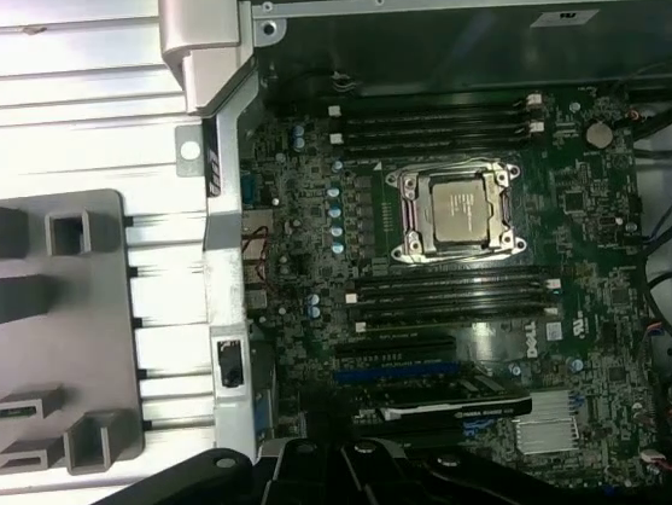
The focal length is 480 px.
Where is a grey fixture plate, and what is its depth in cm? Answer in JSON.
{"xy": [22, 300], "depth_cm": 33.1}
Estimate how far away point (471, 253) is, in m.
0.355
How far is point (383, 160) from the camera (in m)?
0.360
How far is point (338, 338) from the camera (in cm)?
35.5
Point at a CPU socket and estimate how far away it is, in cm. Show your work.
Position in the image: (455, 212)
Opposite edges: (452, 162), (459, 259)
Size in the image = √((459 − 452)² + (259 − 162)²) = 97 px
Real size ≈ 7.3 cm
Depth = focal length × real size / size in the image = 480 × 7.3 / 97 = 36.1 cm
